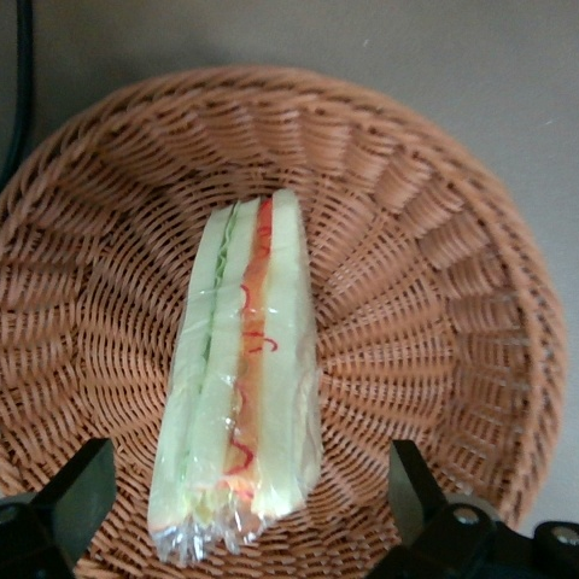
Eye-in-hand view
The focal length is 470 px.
If the gripper were to line up with the basket at (440, 322), would it shift left or right?
Right.
Depth to the basket at (440, 322), please. (Unit: meters)
Approx. 0.251 meters.
What vertical correction in the tool frame aligns the tool tip with the basket at (440, 322) in meters?
0.023 meters up.
